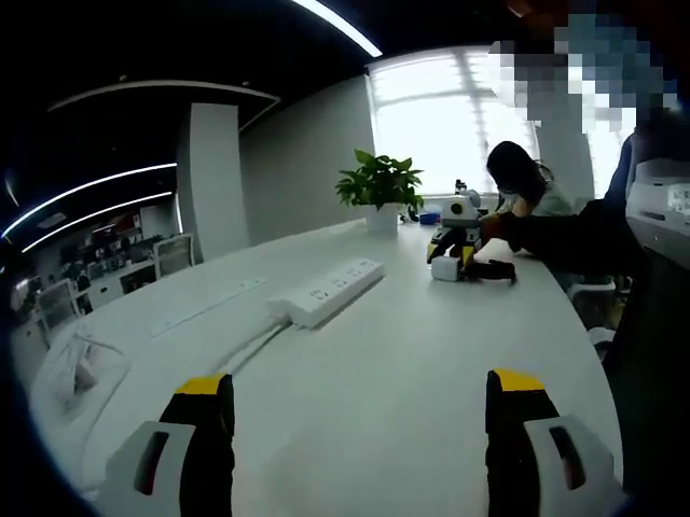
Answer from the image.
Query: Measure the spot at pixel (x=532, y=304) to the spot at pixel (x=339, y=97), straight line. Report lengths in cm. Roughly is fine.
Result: Just about 302 centimetres.
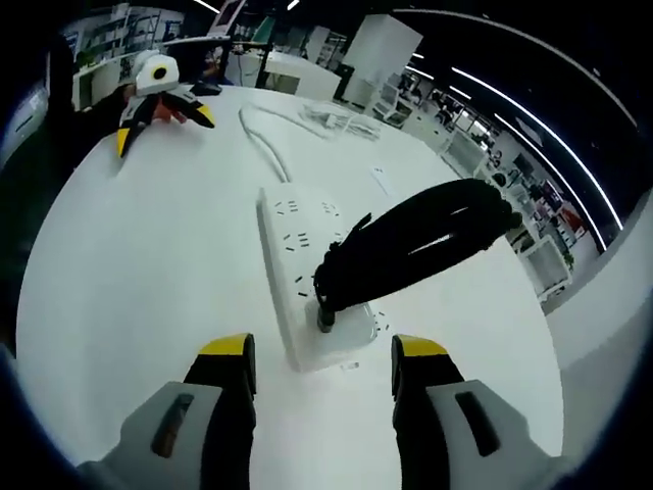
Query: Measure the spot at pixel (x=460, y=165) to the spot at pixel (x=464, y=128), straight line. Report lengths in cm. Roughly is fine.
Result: Just about 310 centimetres.
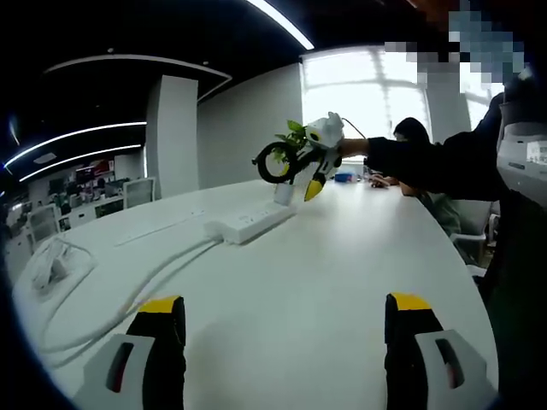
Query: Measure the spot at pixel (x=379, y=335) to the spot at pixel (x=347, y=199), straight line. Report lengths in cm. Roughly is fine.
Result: Just about 52 centimetres.
